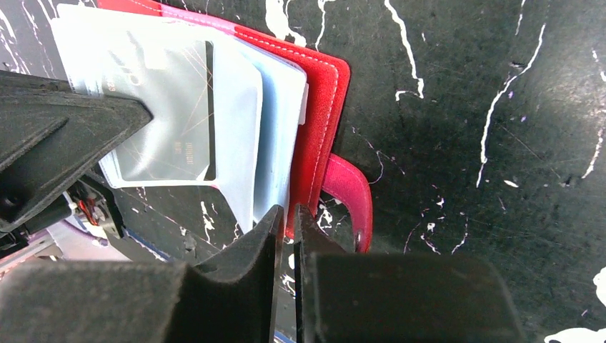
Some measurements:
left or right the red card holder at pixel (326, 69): right
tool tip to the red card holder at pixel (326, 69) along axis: 2.9 centimetres
